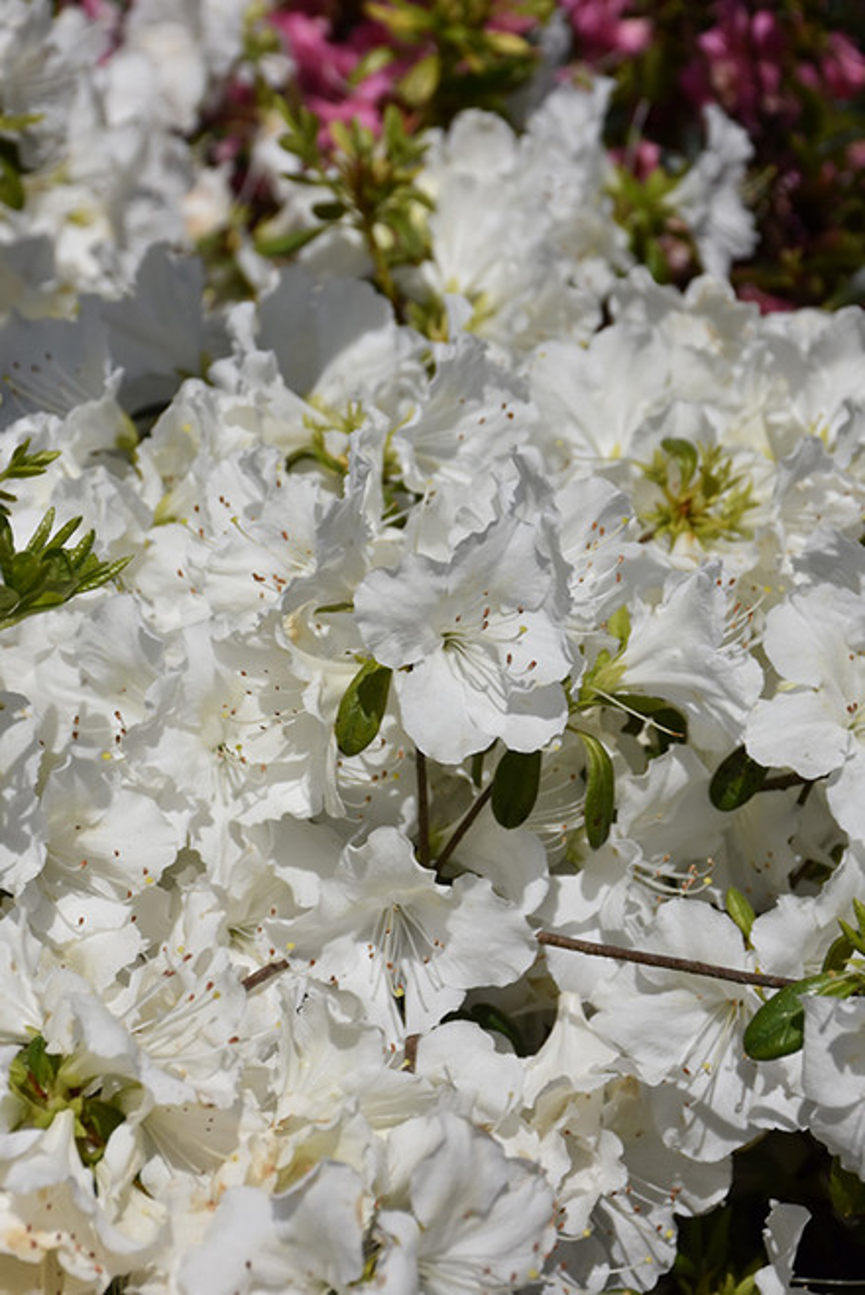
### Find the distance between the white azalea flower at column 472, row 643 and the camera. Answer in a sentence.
The image puts the white azalea flower at column 472, row 643 at a depth of 0.479 m.

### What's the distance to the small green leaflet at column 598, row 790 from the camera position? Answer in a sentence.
In this image, the depth of the small green leaflet at column 598, row 790 is roughly 0.488 m.

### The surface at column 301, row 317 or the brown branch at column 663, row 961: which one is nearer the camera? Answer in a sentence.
In the depth comparison of the surface at column 301, row 317 and the brown branch at column 663, row 961, the closer one is the brown branch at column 663, row 961.

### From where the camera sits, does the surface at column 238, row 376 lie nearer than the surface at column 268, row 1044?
no

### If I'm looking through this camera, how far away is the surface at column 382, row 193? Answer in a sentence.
The camera is separated from the surface at column 382, row 193 by 0.641 m.

